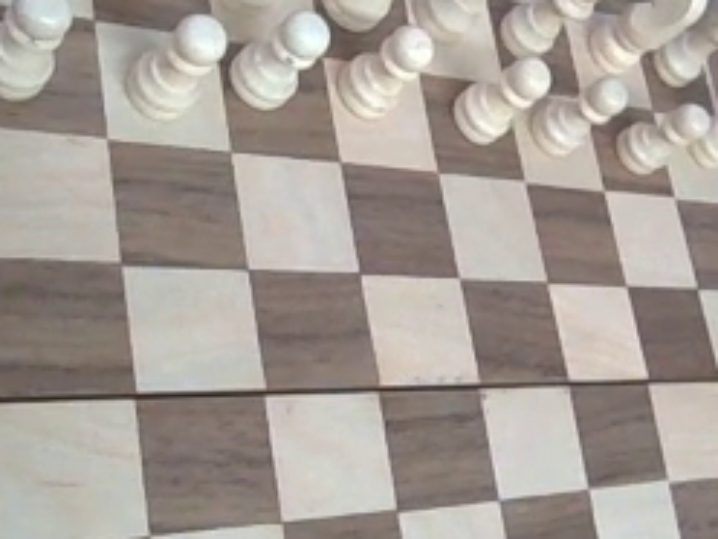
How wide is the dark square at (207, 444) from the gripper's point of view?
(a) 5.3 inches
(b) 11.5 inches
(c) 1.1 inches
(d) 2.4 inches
c
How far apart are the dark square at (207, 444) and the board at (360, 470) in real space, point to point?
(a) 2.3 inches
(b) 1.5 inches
b
